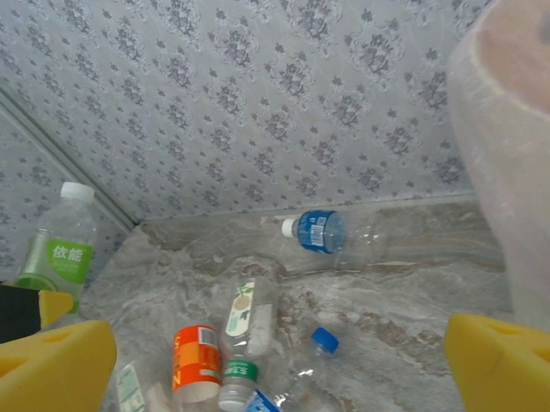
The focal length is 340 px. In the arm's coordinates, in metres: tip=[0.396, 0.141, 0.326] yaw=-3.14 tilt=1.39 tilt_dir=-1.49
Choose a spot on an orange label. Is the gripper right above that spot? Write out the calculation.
Orange label: pixel (196, 365)
Spot straight below the gripper: below the picture
Error right in the picture ≈ -0.223 m
Error up in the picture ≈ 0.159 m
Picture right, in the arm's axes = (cos(yaw), sin(yaw)) = (cos(-3.14), sin(-3.14)) = (-1.000, -0.002)
Picture up, in the arm's axes = (-sin(yaw), cos(yaw)) = (0.002, -1.000)
Move = error right × picture right + error up × picture up = -0.223 × (-1.000, -0.002) + 0.159 × (0.002, -1.000) = (0.223, -0.159) m
Goal = tip + move = (0.396, 0.141) + (0.223, -0.159) = (0.619, -0.018) m
Length of the move = √(0.223² + (-0.159)²) = 0.274 m
Lined up (within 0.02 m)? 0.274 ≥ 0.02, so no
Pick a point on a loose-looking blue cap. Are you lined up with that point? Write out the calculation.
Loose-looking blue cap: pixel (324, 341)
Spot straight below the gripper: below the picture
Error right in the picture ≈ -0.062 m
Error up in the picture ≈ 0.155 m
Picture right, in the arm's axes = (cos(yaw), sin(yaw)) = (cos(-3.14), sin(-3.14)) = (-1.000, -0.002)
Picture up, in the arm's axes = (-sin(yaw), cos(yaw)) = (0.002, -1.000)
Move = error right × picture right + error up × picture up = -0.062 × (-1.000, -0.002) + 0.155 × (0.002, -1.000) = (0.062, -0.155) m
Goal = tip + move = (0.396, 0.141) + (0.062, -0.155) = (0.458, -0.014) m
Length of the move = √(0.062² + (-0.155)²) = 0.167 m
Lined up (within 0.02 m)? 0.167 ≥ 0.02, so no
